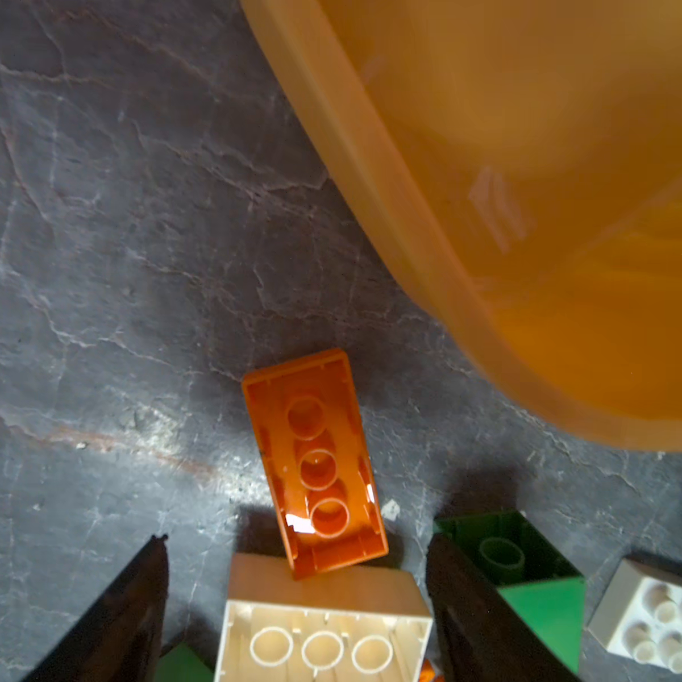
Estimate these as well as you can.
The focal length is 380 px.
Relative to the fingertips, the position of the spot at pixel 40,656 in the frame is lower.
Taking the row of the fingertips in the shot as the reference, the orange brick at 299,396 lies above it.
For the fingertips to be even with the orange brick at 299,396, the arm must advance 3.1 cm.
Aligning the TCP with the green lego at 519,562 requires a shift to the right.
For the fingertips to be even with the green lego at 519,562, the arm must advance 1.5 cm.
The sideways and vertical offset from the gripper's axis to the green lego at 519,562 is 7.0 cm right and 2.5 cm down.
